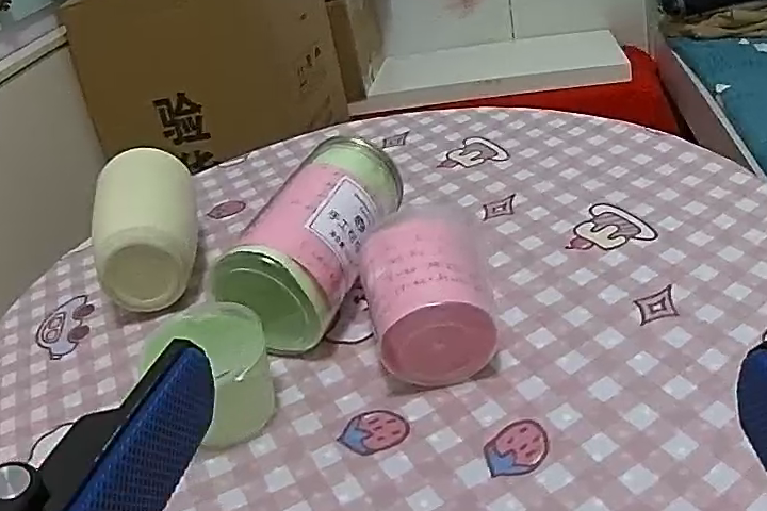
Prompt: Is the list [the pink cup, the green-lidded pink jar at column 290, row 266] already sorted by image x from largest to smallest, with x growing rightward?
Response: yes

Prompt: If objects are stored in an array ordered by image column, with index 0 at the left, which gets index 0: the pink cup or the green-lidded pink jar?
Response: the green-lidded pink jar

